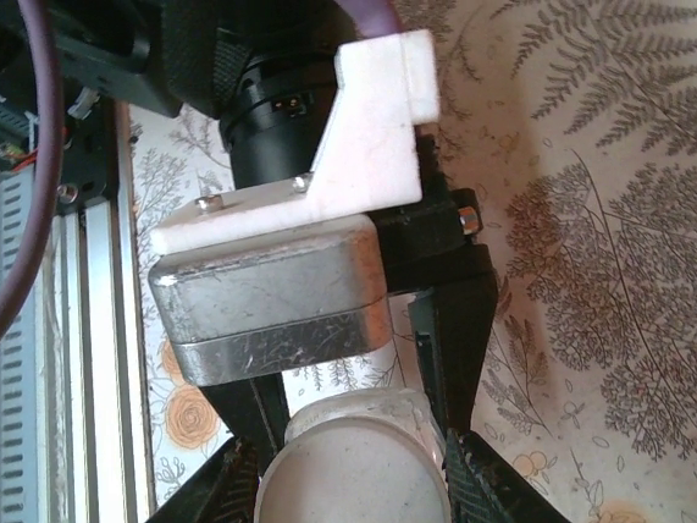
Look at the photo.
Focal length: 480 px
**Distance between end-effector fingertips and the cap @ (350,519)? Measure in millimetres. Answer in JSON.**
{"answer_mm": 12}

